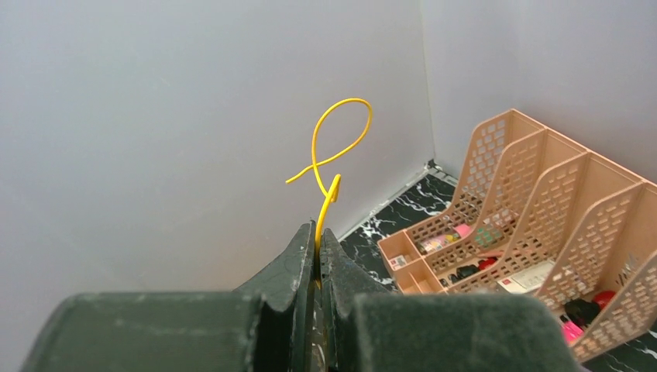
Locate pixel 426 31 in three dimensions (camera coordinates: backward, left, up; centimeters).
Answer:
(-75.4, -23.6, 35.8)

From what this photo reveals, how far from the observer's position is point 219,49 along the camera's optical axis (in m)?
0.56

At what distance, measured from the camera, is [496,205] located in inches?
24.88

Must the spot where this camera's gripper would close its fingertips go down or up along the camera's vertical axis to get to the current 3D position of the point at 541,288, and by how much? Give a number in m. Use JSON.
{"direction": "down", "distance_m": 0.139}

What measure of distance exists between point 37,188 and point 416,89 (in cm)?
78.8

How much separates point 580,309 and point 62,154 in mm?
868

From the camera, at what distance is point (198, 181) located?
0.64 metres

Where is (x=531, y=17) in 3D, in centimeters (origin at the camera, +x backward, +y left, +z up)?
(-54.2, -34.2, 28.2)

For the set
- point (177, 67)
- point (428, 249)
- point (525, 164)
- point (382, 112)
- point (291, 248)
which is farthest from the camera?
point (382, 112)

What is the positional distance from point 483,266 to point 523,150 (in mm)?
249

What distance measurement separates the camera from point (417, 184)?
0.94m

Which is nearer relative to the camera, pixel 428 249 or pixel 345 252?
pixel 428 249

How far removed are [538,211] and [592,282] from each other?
6.58 inches

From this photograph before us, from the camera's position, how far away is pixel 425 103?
873 mm

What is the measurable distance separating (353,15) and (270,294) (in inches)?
27.62

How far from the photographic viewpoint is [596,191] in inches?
20.03

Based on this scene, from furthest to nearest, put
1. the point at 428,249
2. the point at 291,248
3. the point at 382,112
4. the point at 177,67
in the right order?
the point at 382,112 > the point at 428,249 > the point at 177,67 > the point at 291,248

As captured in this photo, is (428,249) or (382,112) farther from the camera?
(382,112)

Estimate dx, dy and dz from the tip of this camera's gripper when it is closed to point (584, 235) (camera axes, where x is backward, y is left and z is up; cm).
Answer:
(-31.7, -37.2, -4.8)

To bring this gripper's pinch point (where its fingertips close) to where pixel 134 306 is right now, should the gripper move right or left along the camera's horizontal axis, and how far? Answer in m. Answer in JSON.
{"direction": "left", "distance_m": 0.016}

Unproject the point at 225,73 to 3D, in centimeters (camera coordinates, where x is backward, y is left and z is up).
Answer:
(-58.2, 17.0, 20.2)

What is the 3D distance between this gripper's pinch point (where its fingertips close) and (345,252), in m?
0.71

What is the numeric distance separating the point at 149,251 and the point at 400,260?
521 mm

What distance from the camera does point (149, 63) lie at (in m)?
0.52

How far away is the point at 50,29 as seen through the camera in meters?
0.44

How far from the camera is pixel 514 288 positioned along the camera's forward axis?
0.60m

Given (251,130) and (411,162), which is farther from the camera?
(411,162)
